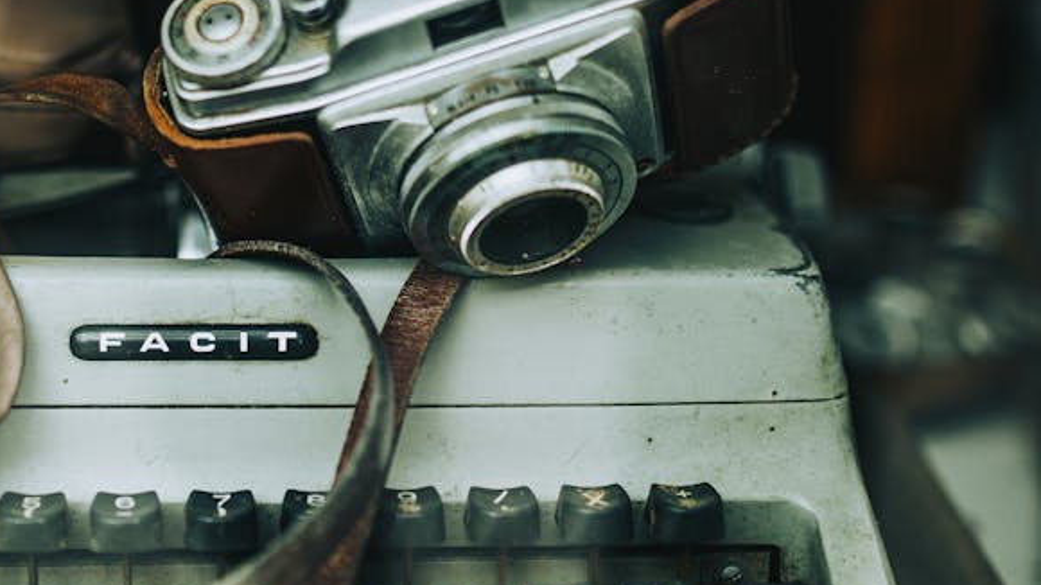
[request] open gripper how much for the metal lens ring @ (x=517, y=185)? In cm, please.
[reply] 4.7 cm
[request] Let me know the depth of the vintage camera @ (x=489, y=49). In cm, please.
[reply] 47.6 cm
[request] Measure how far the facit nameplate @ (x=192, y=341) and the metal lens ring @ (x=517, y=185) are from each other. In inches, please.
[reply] 3.3 in
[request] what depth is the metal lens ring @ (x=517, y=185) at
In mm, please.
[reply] 470 mm
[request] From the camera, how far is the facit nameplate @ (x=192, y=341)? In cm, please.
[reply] 50.6 cm
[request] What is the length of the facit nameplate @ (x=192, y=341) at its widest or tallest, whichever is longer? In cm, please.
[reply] 5.3 cm
